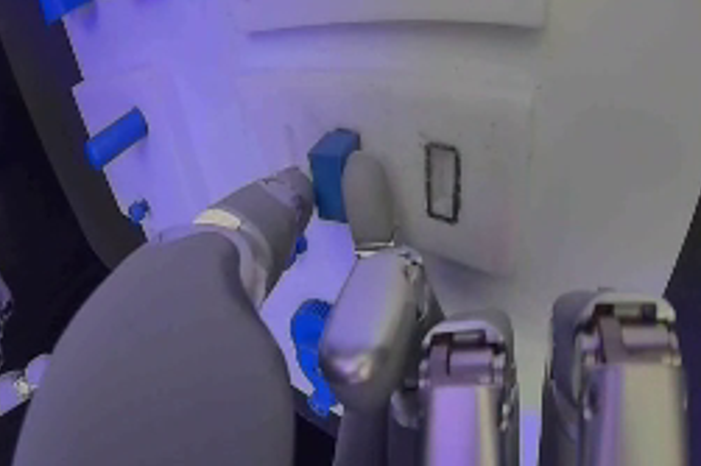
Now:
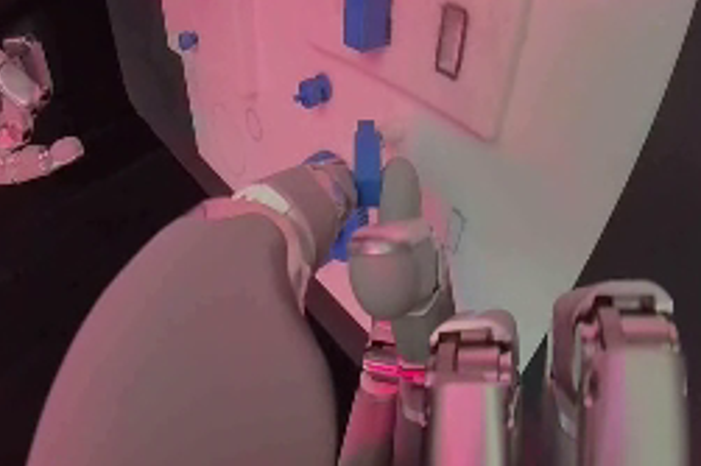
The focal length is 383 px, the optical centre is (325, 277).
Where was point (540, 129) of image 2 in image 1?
[562, 251]
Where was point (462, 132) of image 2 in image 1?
[469, 268]
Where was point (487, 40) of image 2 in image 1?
[487, 175]
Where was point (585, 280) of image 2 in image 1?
hidden
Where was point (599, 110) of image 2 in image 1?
[628, 217]
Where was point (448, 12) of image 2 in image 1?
[432, 152]
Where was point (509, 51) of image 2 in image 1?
[517, 182]
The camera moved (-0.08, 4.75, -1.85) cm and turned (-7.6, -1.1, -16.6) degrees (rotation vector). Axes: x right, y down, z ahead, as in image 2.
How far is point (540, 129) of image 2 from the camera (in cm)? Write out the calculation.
Match in image 1: (562, 251)
Lens distortion: too large to triangulate
Estimated depth ~ 13.0 cm
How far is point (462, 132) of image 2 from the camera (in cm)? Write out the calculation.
Match in image 1: (469, 268)
Lens distortion: too large to triangulate
Estimated depth ~ 16.1 cm
